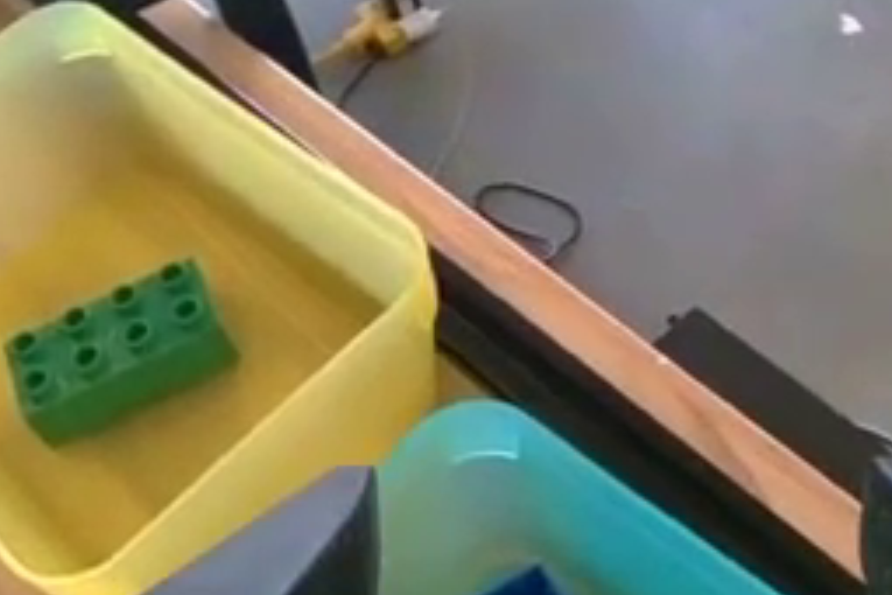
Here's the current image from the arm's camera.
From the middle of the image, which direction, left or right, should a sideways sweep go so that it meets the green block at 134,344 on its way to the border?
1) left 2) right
1)
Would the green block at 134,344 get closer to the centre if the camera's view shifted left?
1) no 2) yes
2)
